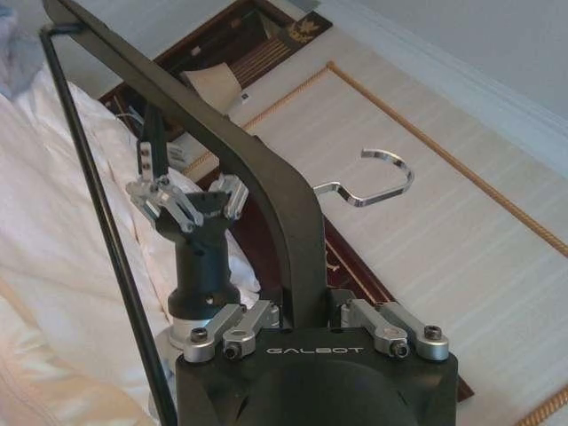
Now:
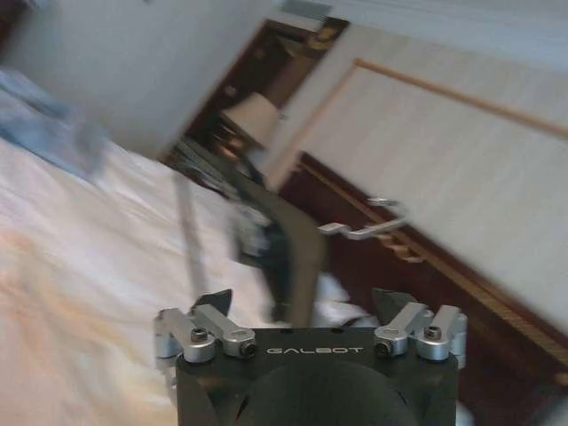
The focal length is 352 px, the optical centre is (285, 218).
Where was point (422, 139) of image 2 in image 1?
[370, 157]
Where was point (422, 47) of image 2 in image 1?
[392, 71]
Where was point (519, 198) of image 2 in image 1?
[438, 234]
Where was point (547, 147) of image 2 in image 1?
[471, 195]
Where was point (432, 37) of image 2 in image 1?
[403, 65]
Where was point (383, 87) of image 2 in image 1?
[348, 97]
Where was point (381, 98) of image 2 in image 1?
[343, 107]
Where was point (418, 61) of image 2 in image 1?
[385, 83]
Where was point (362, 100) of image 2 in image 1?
[325, 104]
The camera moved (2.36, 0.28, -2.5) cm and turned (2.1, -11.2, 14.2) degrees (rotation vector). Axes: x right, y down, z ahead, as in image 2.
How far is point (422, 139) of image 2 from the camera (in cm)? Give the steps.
Match in image 1: (370, 157)
Lens distortion: small
Without the rotation = (370, 157) rotated by (-2.1, 11.2, -14.2) degrees = (428, 138)
Shift in x = 428 − 422 = 6 px, too small to triangulate
Depth ≈ 207.7 cm
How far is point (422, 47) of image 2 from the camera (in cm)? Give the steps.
Match in image 1: (392, 71)
Lens distortion: small
Without the rotation = (392, 71) rotated by (-2.1, 11.2, -14.2) degrees = (428, 44)
Shift in x = 428 − 422 = 6 px, too small to triangulate
Depth ≈ 230.3 cm
